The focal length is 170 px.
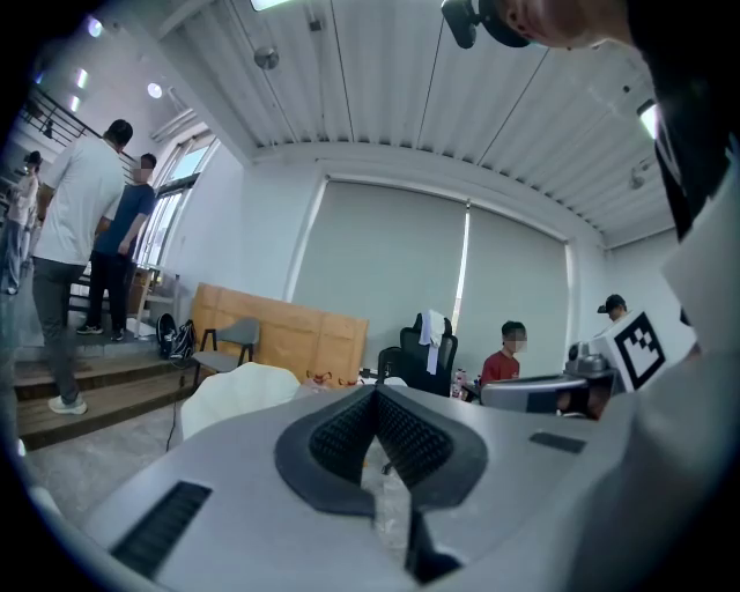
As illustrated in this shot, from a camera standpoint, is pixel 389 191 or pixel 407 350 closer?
pixel 407 350

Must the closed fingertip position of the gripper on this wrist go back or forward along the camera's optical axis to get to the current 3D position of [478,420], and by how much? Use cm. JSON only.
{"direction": "back", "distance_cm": 4.9}

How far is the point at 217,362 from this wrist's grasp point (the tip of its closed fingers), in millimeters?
1604

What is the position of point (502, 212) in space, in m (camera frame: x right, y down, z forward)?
(1.626, -1.043, 1.775)

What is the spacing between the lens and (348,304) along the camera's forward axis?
1.760 meters

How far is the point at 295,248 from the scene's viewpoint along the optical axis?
1675 millimetres

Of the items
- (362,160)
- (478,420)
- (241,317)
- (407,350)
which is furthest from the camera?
(362,160)

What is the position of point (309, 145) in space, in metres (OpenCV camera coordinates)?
(-0.782, -1.864, 1.702)

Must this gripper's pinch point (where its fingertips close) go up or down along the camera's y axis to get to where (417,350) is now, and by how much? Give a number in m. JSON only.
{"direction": "down", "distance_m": 0.403}

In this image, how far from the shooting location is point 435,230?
183.4cm

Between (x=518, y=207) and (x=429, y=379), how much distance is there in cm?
224.7

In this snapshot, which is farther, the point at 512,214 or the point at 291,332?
the point at 512,214

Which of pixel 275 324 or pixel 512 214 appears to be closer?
pixel 275 324

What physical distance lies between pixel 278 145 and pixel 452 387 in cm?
351.5

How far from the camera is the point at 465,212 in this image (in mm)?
1858

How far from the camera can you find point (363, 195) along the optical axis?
6.220 ft

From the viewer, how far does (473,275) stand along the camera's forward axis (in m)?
1.775

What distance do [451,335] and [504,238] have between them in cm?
147.8

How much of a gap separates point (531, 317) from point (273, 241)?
3111 mm

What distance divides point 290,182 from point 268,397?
7.227ft

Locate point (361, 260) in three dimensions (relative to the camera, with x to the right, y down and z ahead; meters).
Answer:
(-0.117, -0.363, 1.808)

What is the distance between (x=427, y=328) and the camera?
1.380 meters

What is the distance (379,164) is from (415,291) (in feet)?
4.856

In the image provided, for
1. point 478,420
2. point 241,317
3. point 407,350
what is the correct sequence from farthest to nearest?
point 241,317, point 407,350, point 478,420

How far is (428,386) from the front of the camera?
1.291m

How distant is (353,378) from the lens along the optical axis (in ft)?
4.702

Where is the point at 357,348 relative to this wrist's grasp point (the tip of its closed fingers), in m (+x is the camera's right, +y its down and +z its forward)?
(-0.135, 0.411, 1.365)
